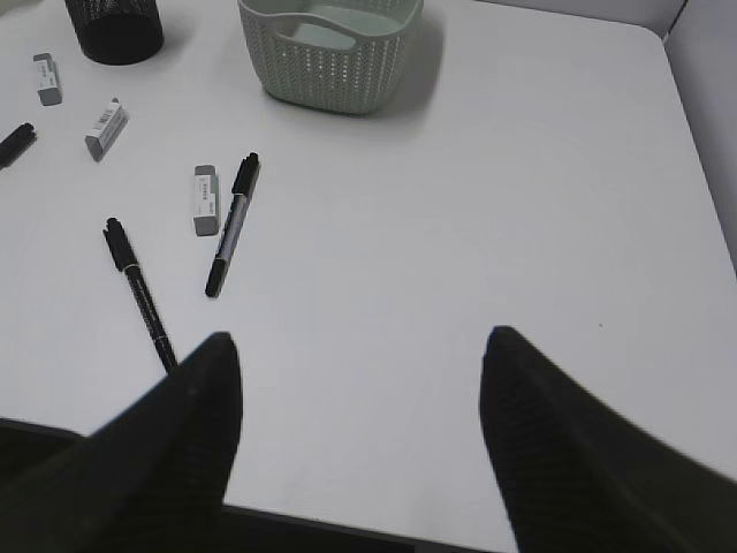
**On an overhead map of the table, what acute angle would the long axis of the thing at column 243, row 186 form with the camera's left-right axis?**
86 deg

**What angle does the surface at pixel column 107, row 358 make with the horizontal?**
0 deg

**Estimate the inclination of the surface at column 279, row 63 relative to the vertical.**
8 deg

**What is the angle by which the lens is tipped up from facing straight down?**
36 deg

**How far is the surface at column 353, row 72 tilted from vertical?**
9 deg

